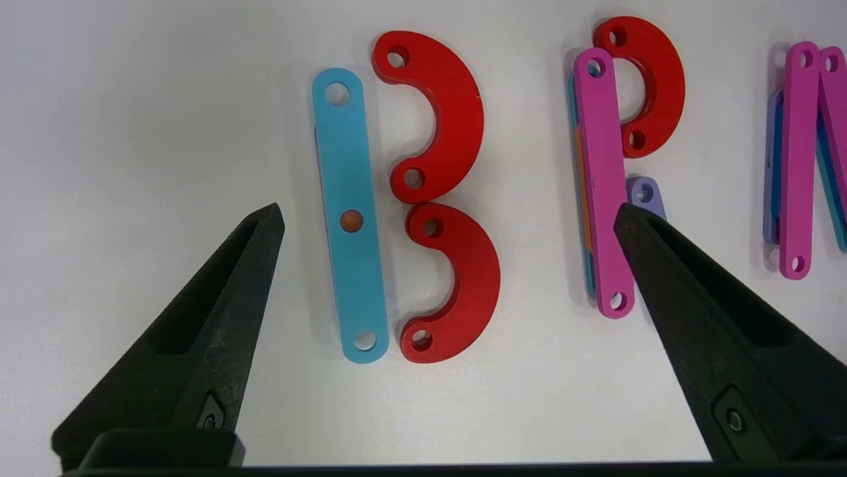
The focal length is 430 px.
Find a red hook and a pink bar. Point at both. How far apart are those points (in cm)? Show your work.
Red hook: at (433, 71), depth ≈ 18.2 cm
Pink bar: at (595, 88), depth ≈ 19.9 cm
Difference across the image ≈ 7.7 cm
Depth difference = 19.9 - 18.2 = 1.7 cm
Distance = √(difference across the image² + depth difference²) = √(7.7² + 1.7²) = 7.9 cm
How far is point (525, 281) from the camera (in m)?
0.209
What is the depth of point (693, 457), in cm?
24.5
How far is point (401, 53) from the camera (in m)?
0.181
